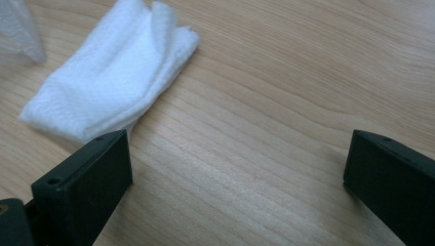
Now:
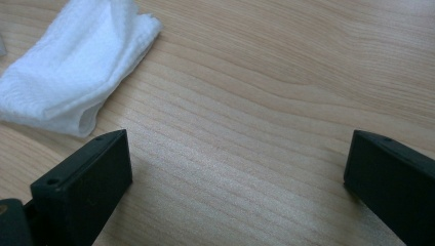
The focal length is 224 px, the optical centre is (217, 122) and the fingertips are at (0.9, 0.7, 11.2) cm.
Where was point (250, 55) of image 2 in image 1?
[291, 77]
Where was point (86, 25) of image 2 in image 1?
[126, 36]
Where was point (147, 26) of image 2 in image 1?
[186, 39]
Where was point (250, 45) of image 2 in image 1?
[291, 66]
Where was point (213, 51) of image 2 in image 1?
[252, 70]
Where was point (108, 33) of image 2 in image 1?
[146, 45]
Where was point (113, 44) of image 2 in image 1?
[152, 58]
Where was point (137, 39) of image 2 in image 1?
[176, 54]
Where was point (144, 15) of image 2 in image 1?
[183, 28]
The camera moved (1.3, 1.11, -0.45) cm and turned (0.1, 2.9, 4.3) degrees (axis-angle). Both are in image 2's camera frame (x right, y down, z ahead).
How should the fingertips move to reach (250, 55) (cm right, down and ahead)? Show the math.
In image 1: (291, 77)
Lens distortion: small
With the camera's turn undone = (291, 77) rotated by (-0.1, -2.9, -4.3) degrees = (275, 73)
Disparity in x = 275 − 250 = 25 px
Pixels from centre = 275 − 217 = 58 px
Depth = (focal length × move right − pixels from centre × move ahead) / disparity = (224 × 1.3 − 58 × (-0.45)) / 25 = (291.2 − (-26.1)) / 25 = 317.3 / 25 = 12.7 cm
Right of the camera = (x − centre x) × depth / focal length = (250 − 217) × 12.7 / 224 = 1.9 cm
Down from the camera = (y − centre y) × depth / focal length = (55 − 122) × 12.7 / 224 = -3.8 cm
Offset = (right, down, depth) − fingertips = (1.9, -3.8, 12.7) − (0.9, 0.7, 11.2) = (1.0, -4.5, 1.5) cm
Between the fingers? no
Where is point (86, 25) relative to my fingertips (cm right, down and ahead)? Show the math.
In image 1: (126, 36)
Lens distortion: small
With the camera's turn undone = (126, 36) rotated by (-0.1, -2.9, -4.3) degrees = (106, 42)
Disparity in x = 106 − 86 = 20 px
Pixels from centre = 106 − 217 = -111 px
Depth = (focal length × move right − pixels from centre × move ahead) / disparity = (224 × 1.3 − (-111) × (-0.45)) / 20 = (291.2 − 49.95) / 20 = 241.25 / 20 = 12.1 cm
Right of the camera = (x − centre x) × depth / focal length = (86 − 217) × 12.1 / 224 = -7.1 cm
Down from the camera = (y − centre y) × depth / focal length = (25 − 122) × 12.1 / 224 = -5.2 cm
Offset = (right, down, depth) − fingertips = (-7.1, -5.2, 12.1) − (0.9, 0.7, 11.2) = (-8.0, -5.9, 0.9) cm
Between the fingers? no
